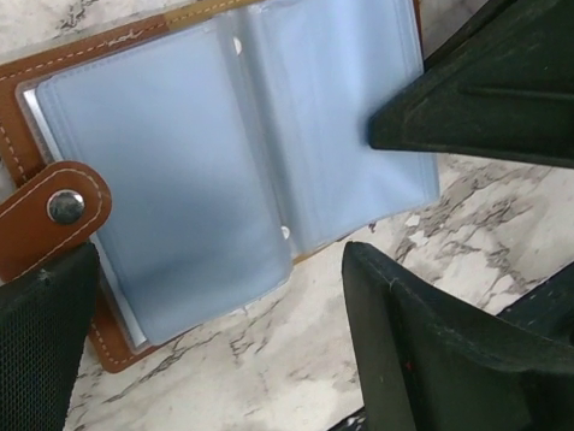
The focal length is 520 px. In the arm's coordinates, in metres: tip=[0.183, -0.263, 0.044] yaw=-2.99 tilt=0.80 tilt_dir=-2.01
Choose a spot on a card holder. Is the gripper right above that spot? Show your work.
Card holder: pixel (213, 100)
Spot straight below the gripper: (188, 231)
Gap right in the image ≈ 0.010 m
Gap up in the image ≈ 0.042 m
Image right, in the arm's axes = (cos(yaw), sin(yaw)) = (cos(-2.99), sin(-2.99)) = (-0.989, -0.151)
Image up, in the arm's axes = (-sin(yaw), cos(yaw)) = (0.151, -0.989)
Move = gap right × image right + gap up × image up = 0.010 × (-0.989, -0.151) + 0.042 × (0.151, -0.989) = (-0.004, -0.043) m
Target = tip + move = (0.183, -0.263) + (-0.004, -0.043) = (0.179, -0.306) m
Distance to move = √((-0.004)² + (-0.043)²) = 0.043 m
Lined up (within 0.02 m)? 0.043 ≥ 0.02, so no
